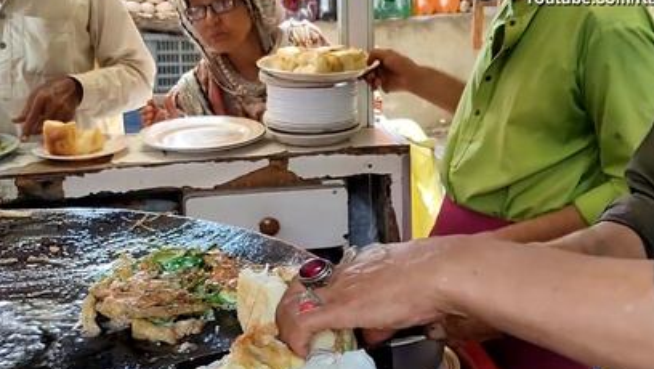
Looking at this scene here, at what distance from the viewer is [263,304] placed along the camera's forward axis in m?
1.38

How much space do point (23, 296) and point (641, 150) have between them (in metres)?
1.22

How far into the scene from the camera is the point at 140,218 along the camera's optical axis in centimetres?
188

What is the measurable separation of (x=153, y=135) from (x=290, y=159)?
478 mm

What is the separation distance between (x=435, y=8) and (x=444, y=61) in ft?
1.34

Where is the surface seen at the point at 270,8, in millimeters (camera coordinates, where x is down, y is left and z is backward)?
(-714, 230, -3426)

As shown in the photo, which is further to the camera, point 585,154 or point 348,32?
point 348,32

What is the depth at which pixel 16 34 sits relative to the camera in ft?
10.6

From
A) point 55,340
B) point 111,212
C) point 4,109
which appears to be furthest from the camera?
point 4,109

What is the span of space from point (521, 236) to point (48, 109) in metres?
1.76

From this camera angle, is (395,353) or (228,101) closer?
(395,353)

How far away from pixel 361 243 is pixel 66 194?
947mm

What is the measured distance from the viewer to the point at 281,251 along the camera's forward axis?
1.69 m

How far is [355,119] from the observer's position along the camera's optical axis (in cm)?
272

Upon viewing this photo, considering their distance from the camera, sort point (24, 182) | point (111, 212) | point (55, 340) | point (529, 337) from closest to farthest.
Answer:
1. point (529, 337)
2. point (55, 340)
3. point (111, 212)
4. point (24, 182)

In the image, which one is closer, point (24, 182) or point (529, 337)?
point (529, 337)

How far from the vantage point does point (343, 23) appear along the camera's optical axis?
2.79 metres

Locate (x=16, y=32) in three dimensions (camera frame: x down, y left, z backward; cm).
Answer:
(-57, 118, -322)

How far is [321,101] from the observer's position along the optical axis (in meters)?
2.61

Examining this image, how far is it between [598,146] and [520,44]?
345 millimetres

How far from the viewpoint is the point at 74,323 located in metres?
1.49

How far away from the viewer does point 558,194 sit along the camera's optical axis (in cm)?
213

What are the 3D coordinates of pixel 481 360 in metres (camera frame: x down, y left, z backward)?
(0.38, -0.34, -1.79)
